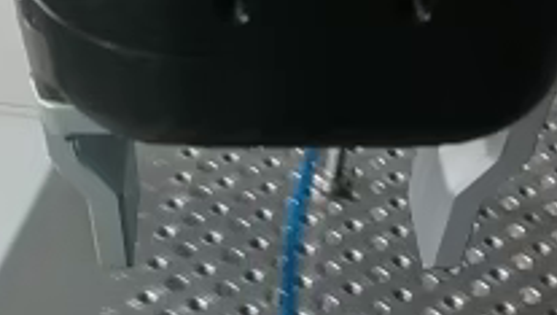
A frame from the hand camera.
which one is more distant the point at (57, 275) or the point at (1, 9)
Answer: The point at (1, 9).
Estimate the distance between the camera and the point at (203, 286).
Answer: Approx. 32.4 cm.
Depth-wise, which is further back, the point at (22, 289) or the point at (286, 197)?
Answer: The point at (286, 197).
